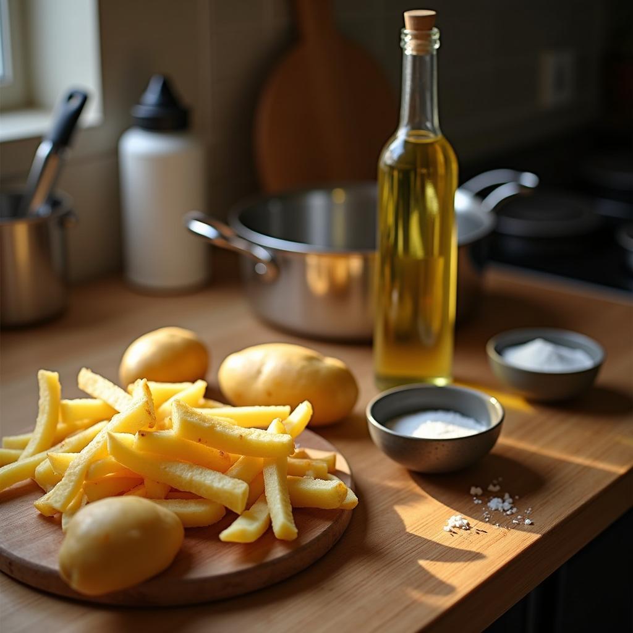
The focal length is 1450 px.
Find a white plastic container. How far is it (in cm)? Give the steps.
Position in the image: (162, 195)
Edges: (156, 75), (165, 290)
Size in the image = sqrt((165 - 156)^2 + (290 - 75)^2) = 215 px
Real size ≈ 21.3 cm
Depth = focal length * real size / size in the image = 1450 * 21.3 / 215 = 143.7 cm
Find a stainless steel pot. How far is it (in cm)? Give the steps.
Position in the image: (339, 251)
Edges: (194, 233), (536, 182)
Size in the image = sqrt((536 - 194)^2 + (233 - 182)^2) = 346 px
Real size ≈ 31.7 cm
Depth = focal length * real size / size in the image = 1450 * 31.7 / 346 = 132.8 cm
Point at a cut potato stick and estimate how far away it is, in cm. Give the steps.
Position in the image: (180, 473)
Edges: (107, 446), (245, 500)
Size in the image = sqrt((245 - 107)^2 + (500 - 446)^2) = 148 px
Real size ≈ 10.0 cm
Depth = focal length * real size / size in the image = 1450 * 10.0 / 148 = 98.0 cm
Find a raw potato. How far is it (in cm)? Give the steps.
Position in the image: (290, 379)
Edges: (220, 367), (357, 392)
Size in the image = sqrt((357 - 220)^2 + (392 - 367)^2) = 139 px
Real size ≈ 10.9 cm
Depth = focal length * real size / size in the image = 1450 * 10.9 / 139 = 113.7 cm
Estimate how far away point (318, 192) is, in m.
1.494
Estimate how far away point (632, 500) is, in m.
1.113
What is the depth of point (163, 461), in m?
0.982
